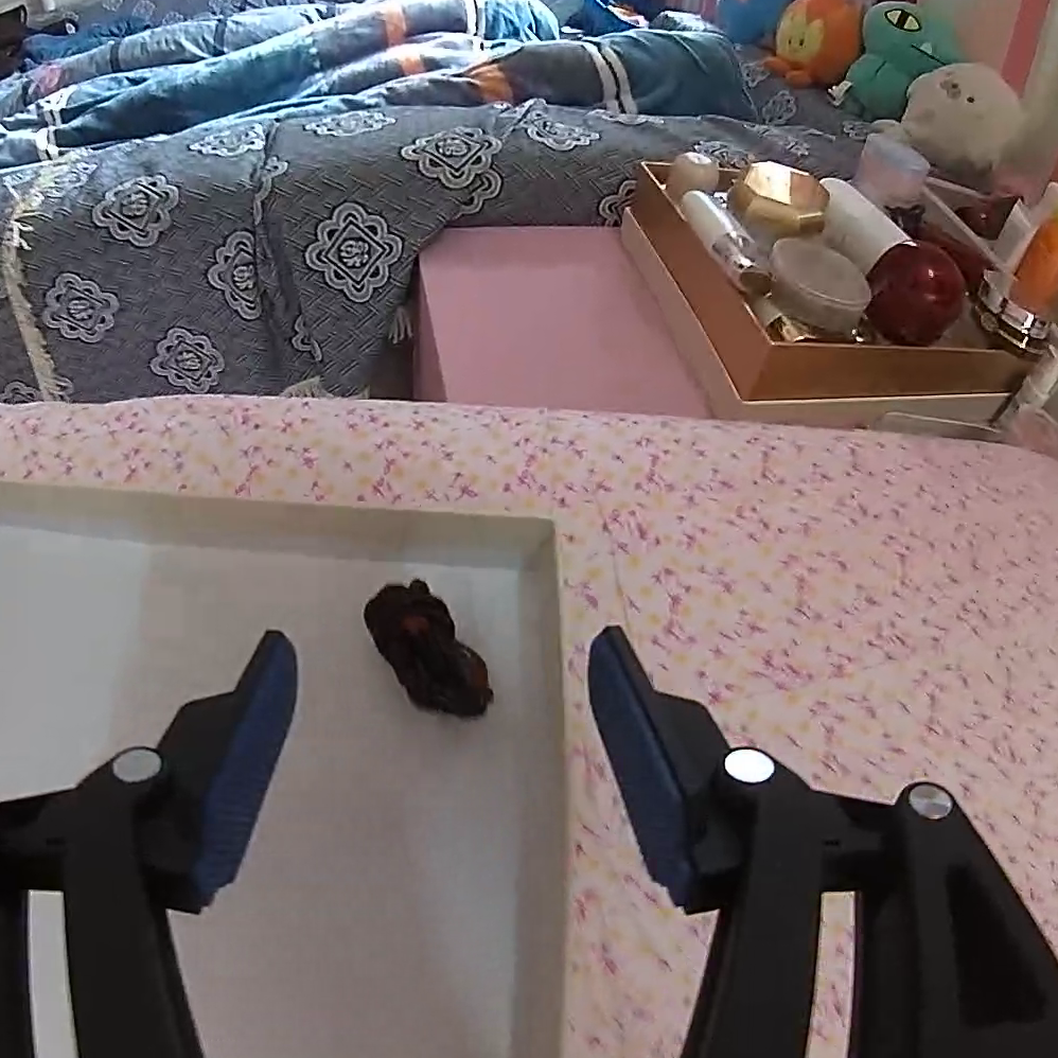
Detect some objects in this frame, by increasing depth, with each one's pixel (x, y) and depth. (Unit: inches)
black hair scrunchie: [410, 627]; 7.7 in
brown cosmetics box: [759, 367]; 13.5 in
pink box: [561, 317]; 18.0 in
green plush toy: [902, 43]; 22.8 in

